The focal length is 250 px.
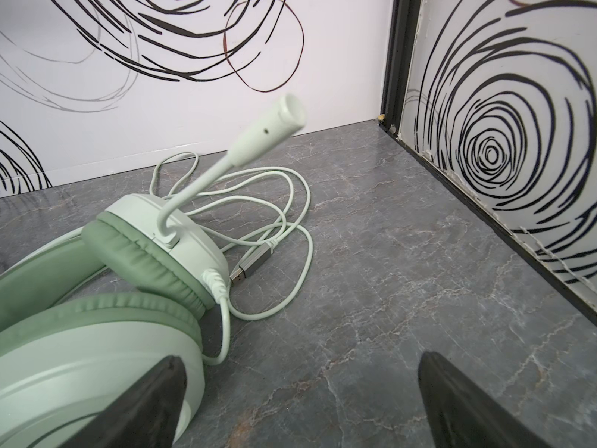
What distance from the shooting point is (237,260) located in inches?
10.00

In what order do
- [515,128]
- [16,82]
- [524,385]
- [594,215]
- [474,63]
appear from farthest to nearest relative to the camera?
1. [16,82]
2. [474,63]
3. [515,128]
4. [594,215]
5. [524,385]

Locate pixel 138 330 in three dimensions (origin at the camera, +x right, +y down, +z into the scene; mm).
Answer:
(-75, 47, 118)

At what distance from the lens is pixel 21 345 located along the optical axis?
104 mm

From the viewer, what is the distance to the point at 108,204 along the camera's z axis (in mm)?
349

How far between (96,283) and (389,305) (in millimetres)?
282

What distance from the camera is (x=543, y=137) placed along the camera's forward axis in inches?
9.45

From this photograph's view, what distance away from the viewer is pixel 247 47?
0.38 metres

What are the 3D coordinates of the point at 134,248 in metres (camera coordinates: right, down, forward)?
(-0.094, 0.013, 0.144)

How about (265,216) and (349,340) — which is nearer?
(349,340)

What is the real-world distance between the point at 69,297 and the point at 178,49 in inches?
13.06

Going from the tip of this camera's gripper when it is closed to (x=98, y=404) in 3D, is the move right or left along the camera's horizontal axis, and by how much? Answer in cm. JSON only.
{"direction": "left", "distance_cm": 8.0}

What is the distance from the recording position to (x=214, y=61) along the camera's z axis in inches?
15.01

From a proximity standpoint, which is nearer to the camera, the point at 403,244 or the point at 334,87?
the point at 403,244

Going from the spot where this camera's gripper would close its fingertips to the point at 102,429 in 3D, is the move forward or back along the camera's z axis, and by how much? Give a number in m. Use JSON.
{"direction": "back", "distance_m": 0.033}

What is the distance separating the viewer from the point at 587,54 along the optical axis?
0.648ft

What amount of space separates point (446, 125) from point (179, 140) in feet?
1.41

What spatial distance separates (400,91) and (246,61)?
0.27 metres

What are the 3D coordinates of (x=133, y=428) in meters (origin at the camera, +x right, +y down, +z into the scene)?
(-0.044, 0.051, 0.067)

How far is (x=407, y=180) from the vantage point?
0.31 meters

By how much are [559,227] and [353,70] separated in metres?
0.35

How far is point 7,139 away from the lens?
0.39m

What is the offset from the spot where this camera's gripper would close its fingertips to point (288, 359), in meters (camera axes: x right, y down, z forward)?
(-0.007, 0.042, 0.088)

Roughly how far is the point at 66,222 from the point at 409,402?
16.76 inches

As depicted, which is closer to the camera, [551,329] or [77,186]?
[551,329]

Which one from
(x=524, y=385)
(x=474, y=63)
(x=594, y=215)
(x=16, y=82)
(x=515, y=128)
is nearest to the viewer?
(x=524, y=385)

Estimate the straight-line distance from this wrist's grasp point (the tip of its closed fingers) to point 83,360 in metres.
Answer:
0.09
